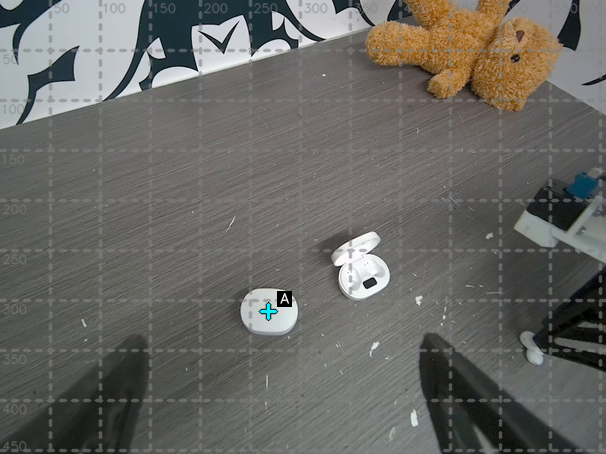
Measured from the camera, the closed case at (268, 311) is 29 centimeters away.
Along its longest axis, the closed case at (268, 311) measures 6 centimeters.
